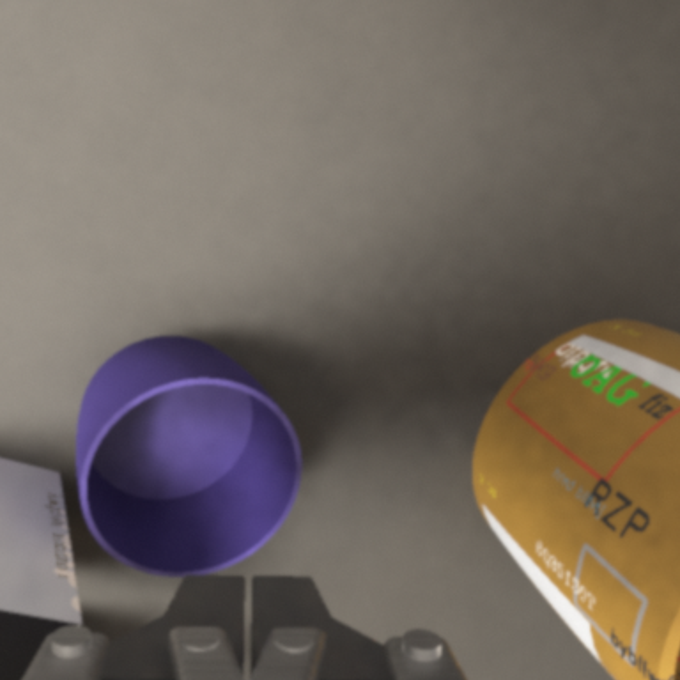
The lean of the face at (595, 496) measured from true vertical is 2°.
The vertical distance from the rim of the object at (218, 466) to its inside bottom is 3.0 cm.
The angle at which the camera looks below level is 61°.
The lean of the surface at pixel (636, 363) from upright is 4°.
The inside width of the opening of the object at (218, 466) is 4.6 cm.
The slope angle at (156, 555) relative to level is 89°.
